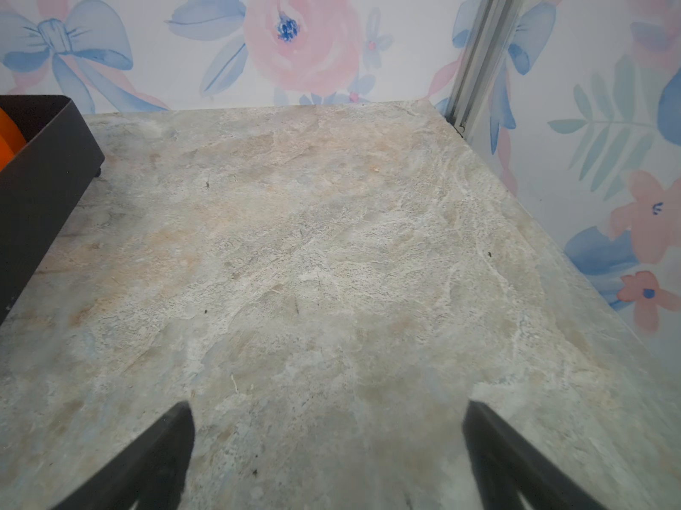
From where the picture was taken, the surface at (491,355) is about 0.194 metres away.
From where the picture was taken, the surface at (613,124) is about 0.267 metres away.
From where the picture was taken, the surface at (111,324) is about 0.186 metres away.
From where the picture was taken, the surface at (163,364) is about 0.174 metres away.
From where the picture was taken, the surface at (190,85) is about 0.359 metres away.
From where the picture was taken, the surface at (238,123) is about 0.358 metres away.
